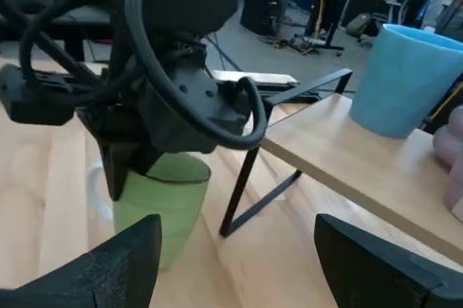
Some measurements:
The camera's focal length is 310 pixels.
[request] Relative position in the image: is the white handle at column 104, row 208 right or left of the blue mug at column 418, row 61?
[reply] left
[request] Toward the blue mug at column 418, row 61: must the green mug at column 165, row 192 shift left or right in the frame?
[reply] right
[request] With respect to the green mug at column 165, row 192, where is the white handle in depth from the camera: closer or farther?
[reply] farther
[request] To get to the white handle, does the blue mug at column 418, row 61 need to travel up or down in the frame?
[reply] down
[request] Does the green mug at column 165, row 192 need to move down or up in the image so that it reaches the blue mug at column 418, row 61?
[reply] up
